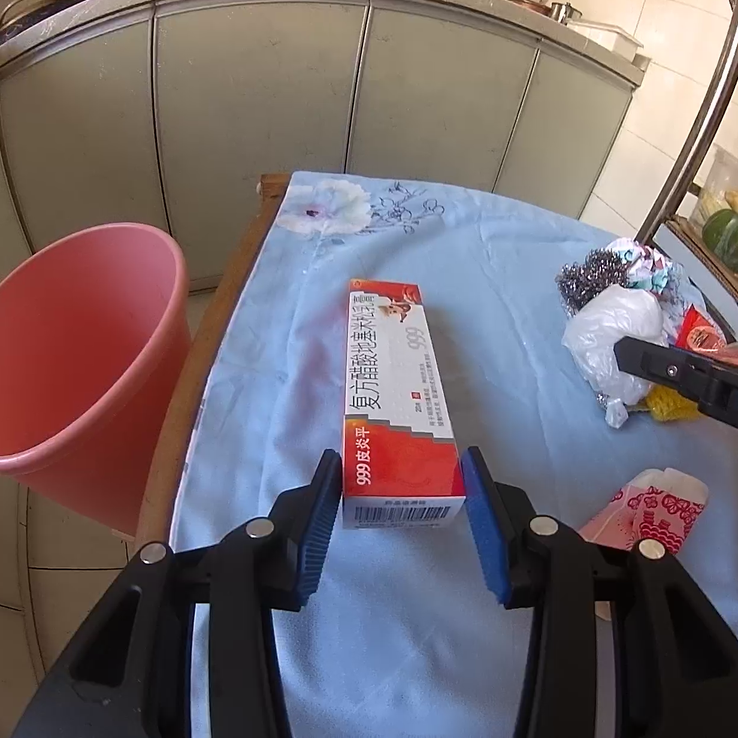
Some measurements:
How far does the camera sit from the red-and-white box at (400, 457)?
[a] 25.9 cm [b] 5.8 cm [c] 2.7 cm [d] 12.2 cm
d

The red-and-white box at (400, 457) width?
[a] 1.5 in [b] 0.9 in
a

